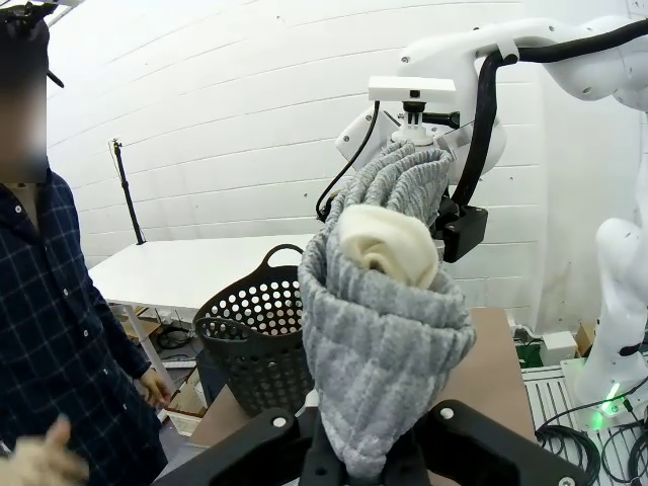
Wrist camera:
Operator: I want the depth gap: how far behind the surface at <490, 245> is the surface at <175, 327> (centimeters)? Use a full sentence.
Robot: Measured from the camera, the surface at <175, 327> sits behind the surface at <490, 245> by 81 cm.
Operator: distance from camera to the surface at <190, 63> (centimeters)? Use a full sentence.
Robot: From where the picture was taken, the surface at <190, 63> is about 171 cm away.
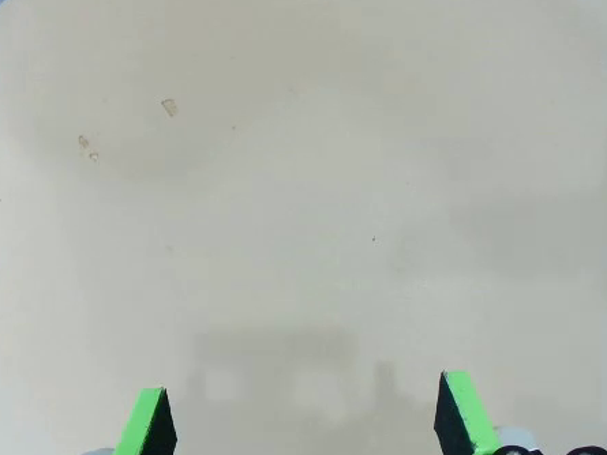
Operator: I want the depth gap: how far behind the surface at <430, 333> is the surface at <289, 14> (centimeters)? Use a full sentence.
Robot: Measured from the camera, the surface at <289, 14> sits behind the surface at <430, 333> by 4 cm.
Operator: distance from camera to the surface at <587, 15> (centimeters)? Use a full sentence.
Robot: From where the picture was taken, the surface at <587, 15> is about 25 cm away.
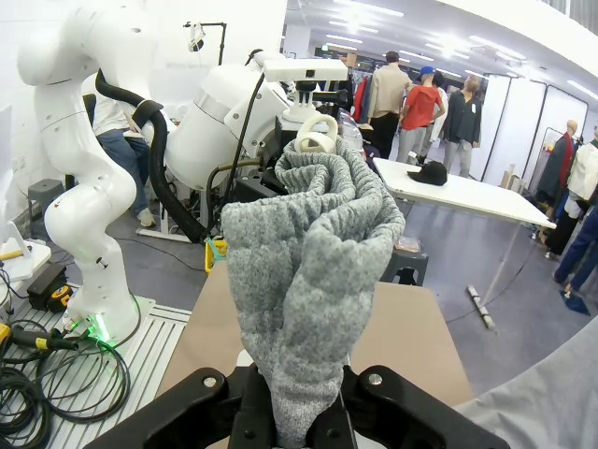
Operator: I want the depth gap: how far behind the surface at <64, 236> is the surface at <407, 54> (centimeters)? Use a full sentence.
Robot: Measured from the camera, the surface at <407, 54> sits behind the surface at <64, 236> by 513 cm.
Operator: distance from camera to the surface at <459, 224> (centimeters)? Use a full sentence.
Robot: From where the picture was taken, the surface at <459, 224> is about 363 cm away.
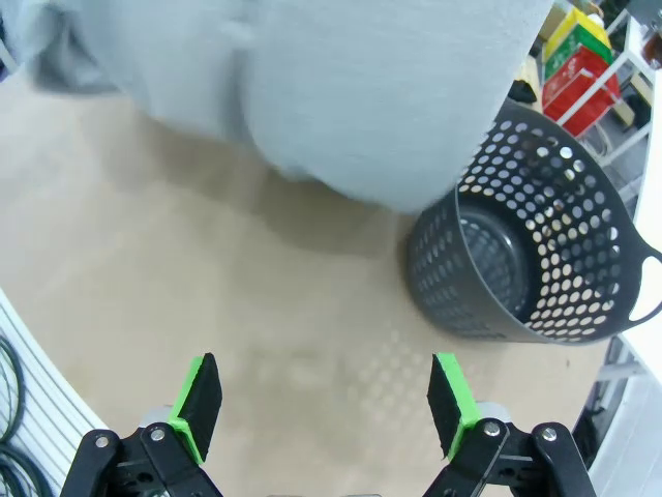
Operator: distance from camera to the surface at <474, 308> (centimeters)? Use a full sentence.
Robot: From where the picture was taken, the surface at <474, 308> is about 32 cm away.
